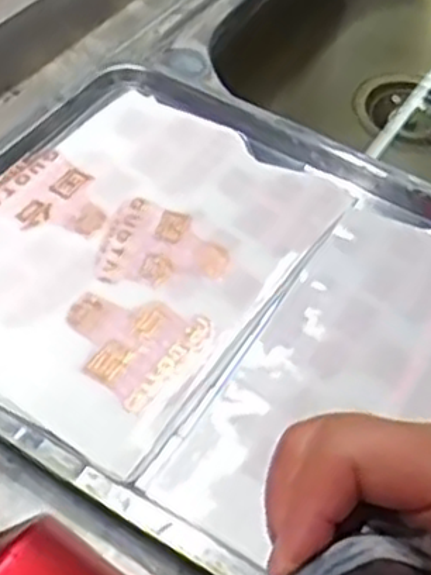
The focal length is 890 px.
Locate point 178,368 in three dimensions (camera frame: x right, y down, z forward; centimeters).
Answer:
(-2.0, 4.2, 47.8)

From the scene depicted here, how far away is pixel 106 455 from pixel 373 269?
0.655 feet

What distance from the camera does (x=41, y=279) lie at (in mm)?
504

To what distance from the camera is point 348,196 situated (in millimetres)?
577

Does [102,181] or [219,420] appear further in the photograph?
[102,181]

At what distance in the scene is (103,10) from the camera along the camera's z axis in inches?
29.01

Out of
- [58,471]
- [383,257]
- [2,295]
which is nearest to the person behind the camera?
[58,471]

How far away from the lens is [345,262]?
0.537 meters

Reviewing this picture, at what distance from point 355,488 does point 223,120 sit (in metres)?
0.386

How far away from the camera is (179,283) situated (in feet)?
1.685

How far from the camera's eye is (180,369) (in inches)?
18.81

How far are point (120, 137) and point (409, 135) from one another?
0.302m

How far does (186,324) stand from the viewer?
49.6 centimetres

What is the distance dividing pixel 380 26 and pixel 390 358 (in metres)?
0.436

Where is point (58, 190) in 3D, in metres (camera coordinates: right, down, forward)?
(-0.099, -0.061, 0.551)

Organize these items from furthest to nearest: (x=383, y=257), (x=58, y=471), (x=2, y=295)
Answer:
(x=383, y=257) > (x=2, y=295) > (x=58, y=471)

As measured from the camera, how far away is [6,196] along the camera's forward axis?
544mm

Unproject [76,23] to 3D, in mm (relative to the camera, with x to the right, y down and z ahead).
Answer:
(-116, -220, 716)

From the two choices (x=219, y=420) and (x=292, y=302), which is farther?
(x=292, y=302)

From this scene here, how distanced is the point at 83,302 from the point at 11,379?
2.51 inches

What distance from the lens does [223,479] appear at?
436mm

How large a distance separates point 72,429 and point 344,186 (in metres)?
0.247
